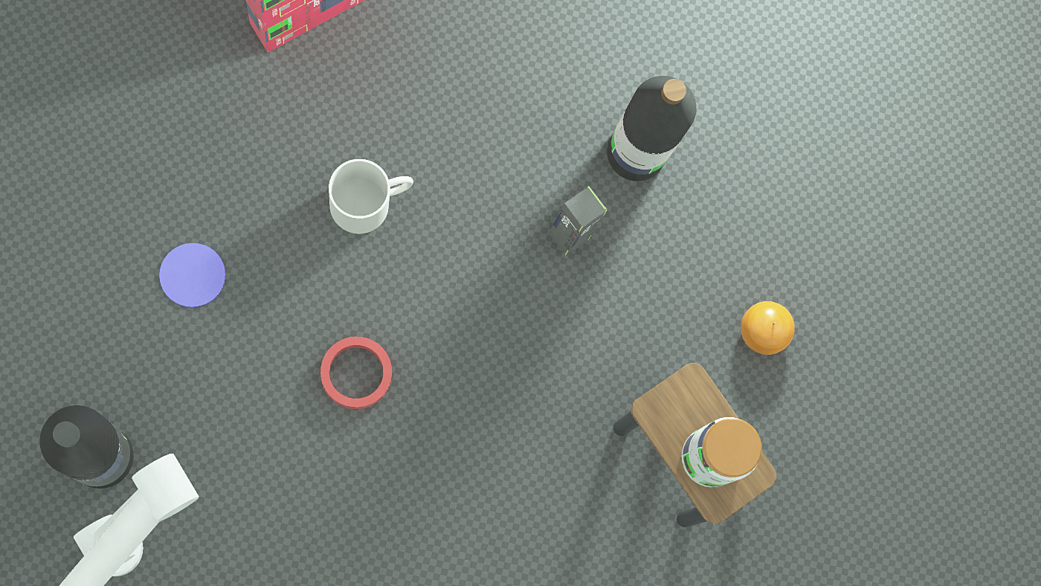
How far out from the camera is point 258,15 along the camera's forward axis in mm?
2423

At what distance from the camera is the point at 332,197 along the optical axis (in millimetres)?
2512

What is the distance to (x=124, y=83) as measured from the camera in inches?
99.12

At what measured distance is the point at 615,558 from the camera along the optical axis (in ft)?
8.073

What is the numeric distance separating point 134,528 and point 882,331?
1.114 meters

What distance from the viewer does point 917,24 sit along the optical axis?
2651 mm

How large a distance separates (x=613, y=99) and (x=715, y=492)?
628mm

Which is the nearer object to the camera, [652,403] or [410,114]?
[652,403]

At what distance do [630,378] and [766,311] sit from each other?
0.710ft

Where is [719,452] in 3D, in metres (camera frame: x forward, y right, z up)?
(2.173, 0.247, -0.198)

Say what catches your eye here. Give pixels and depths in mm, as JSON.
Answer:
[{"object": "mug", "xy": [362, 195], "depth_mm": 2517}, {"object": "jar", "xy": [721, 452], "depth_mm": 2173}]

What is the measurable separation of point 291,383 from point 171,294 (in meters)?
0.210

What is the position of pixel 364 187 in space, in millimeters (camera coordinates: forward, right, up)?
(2519, -225, 153)

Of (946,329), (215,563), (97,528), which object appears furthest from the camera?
(946,329)

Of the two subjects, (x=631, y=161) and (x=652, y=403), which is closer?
(x=652, y=403)

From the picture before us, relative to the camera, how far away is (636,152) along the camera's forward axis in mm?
2431

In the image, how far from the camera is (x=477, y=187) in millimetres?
2539

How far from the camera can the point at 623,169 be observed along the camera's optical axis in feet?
8.300
